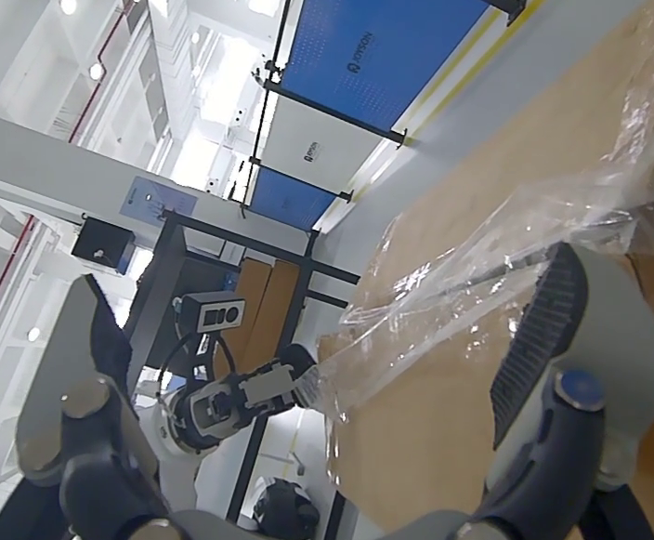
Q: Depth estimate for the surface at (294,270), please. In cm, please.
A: 101.0
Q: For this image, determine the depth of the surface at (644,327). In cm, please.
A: 7.8
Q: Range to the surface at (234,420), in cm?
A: 43.5
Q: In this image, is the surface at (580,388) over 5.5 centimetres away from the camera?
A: yes
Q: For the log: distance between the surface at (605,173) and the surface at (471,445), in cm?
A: 12.4
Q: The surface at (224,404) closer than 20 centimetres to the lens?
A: no
